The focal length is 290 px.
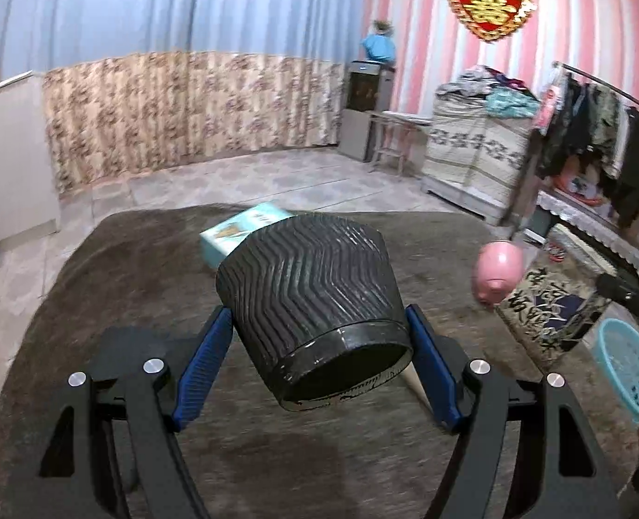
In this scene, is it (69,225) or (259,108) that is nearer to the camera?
(69,225)

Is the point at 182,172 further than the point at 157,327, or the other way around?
the point at 182,172

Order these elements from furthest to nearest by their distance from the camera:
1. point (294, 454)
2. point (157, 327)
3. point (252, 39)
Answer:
point (252, 39) > point (157, 327) > point (294, 454)

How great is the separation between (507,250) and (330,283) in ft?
1.11

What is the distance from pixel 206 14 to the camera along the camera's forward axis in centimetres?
142.8

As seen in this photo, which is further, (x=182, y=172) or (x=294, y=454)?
(x=182, y=172)

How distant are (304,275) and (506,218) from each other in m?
2.33

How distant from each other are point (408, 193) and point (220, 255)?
6.670 ft

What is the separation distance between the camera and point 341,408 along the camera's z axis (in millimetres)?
216

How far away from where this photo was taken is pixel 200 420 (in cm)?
18.8

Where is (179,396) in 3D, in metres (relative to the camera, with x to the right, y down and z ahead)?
(-0.037, 0.037, 0.064)

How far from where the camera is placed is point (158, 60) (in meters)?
1.41

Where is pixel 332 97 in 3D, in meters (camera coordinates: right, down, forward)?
(0.138, -1.646, 2.585)

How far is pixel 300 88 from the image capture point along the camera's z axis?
7.691 ft

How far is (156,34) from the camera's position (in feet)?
4.22

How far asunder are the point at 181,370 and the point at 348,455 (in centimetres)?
17.2

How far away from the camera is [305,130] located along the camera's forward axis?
266.6 centimetres

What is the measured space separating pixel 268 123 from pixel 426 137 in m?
1.44

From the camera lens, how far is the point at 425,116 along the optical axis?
7.600ft

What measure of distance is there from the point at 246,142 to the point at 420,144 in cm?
157.4

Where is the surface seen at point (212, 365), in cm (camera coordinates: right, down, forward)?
(-3.6, 3.7, 8.9)

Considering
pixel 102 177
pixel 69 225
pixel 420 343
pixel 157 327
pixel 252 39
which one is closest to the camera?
pixel 420 343

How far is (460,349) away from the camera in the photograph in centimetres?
8.4
